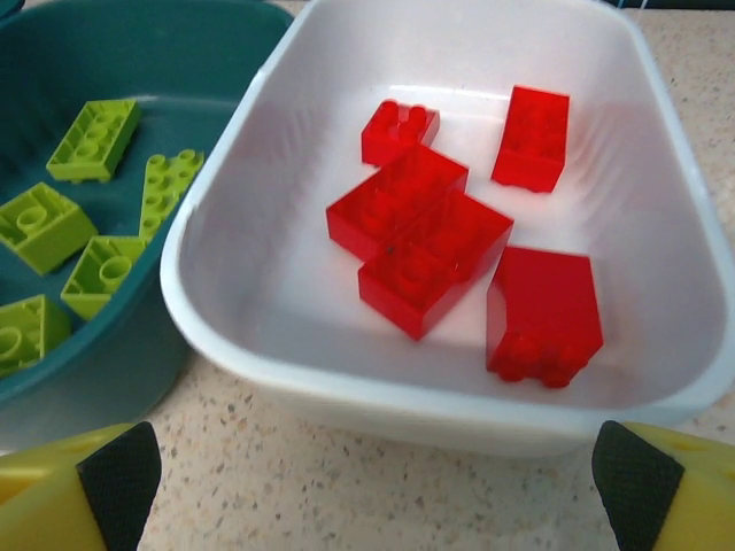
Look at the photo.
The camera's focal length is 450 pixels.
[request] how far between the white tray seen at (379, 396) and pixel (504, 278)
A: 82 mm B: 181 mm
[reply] A: 82 mm
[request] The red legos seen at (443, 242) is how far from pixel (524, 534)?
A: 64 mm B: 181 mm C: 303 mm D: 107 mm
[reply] D: 107 mm
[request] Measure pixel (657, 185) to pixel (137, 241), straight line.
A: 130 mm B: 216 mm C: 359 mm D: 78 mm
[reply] B: 216 mm
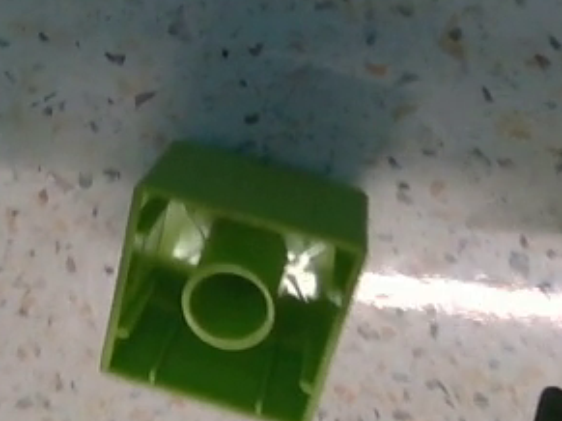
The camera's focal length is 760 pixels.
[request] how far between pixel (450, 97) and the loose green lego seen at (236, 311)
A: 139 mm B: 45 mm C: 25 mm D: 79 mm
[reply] B: 45 mm
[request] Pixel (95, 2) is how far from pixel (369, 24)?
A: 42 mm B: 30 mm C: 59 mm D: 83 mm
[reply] A: 42 mm
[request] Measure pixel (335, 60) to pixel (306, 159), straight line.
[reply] 16 mm
